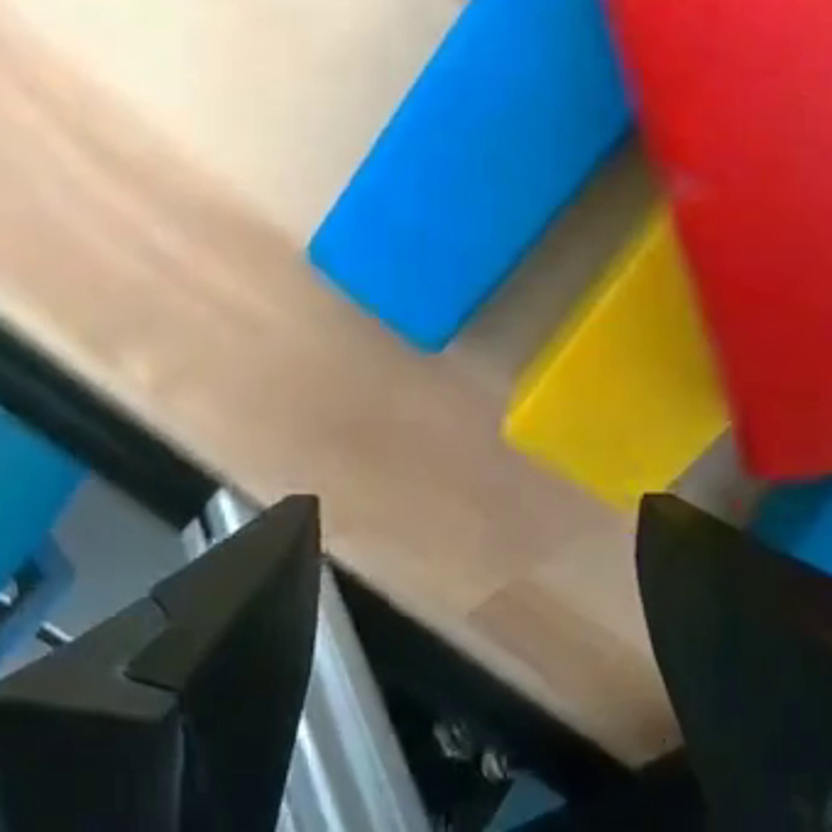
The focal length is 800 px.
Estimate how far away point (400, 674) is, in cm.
16.6
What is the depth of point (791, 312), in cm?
8.7
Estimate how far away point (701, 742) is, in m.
0.087
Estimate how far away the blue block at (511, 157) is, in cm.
9.9
